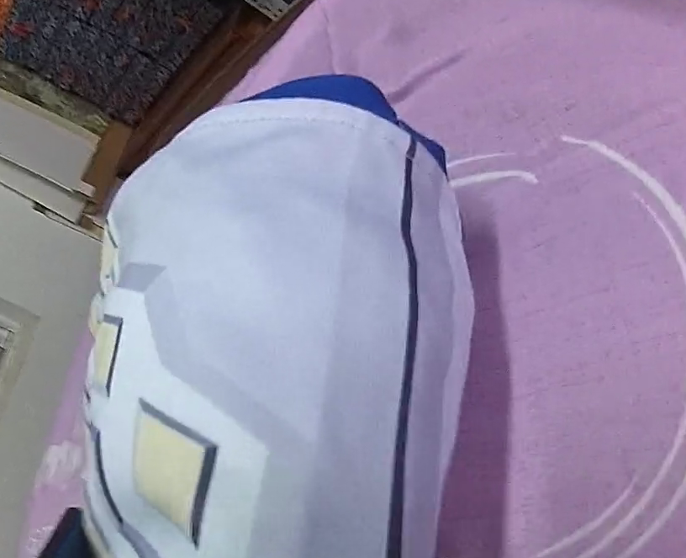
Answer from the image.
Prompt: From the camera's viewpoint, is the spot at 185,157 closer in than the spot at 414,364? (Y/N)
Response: N

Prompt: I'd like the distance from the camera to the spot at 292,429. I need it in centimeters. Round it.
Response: 8 cm from the camera.

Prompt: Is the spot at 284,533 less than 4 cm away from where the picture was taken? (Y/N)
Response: N

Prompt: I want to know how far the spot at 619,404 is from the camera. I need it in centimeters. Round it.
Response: Close to 11 cm.

